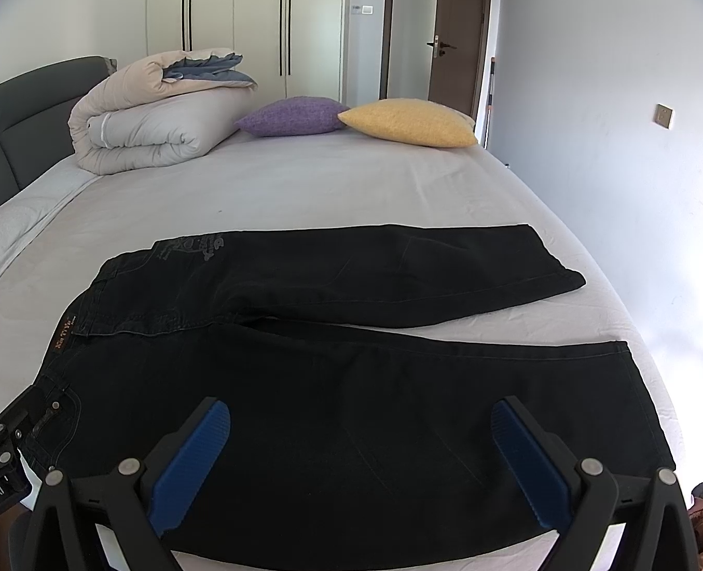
Query: What is the depth value of the spot at pixel 584,204? A rough figure will do.
Result: 143 cm
Query: What is the depth value of the spot at pixel 422,306? A rough figure will do.
Result: 36 cm
Query: What is the depth value of the spot at pixel 617,157? A rough figure will do.
Result: 112 cm
Query: What is the depth value of the spot at pixel 164,272? A rough figure will do.
Result: 41 cm
